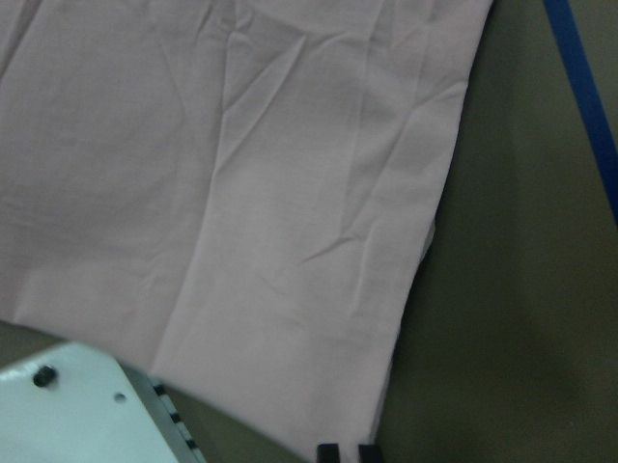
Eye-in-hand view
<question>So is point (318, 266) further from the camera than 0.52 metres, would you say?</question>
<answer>no</answer>
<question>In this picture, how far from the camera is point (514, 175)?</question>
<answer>0.218 metres</answer>
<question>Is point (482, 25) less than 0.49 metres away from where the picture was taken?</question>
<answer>yes</answer>
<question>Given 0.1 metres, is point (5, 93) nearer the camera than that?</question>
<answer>no</answer>
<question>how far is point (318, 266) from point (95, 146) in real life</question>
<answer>0.134 metres</answer>
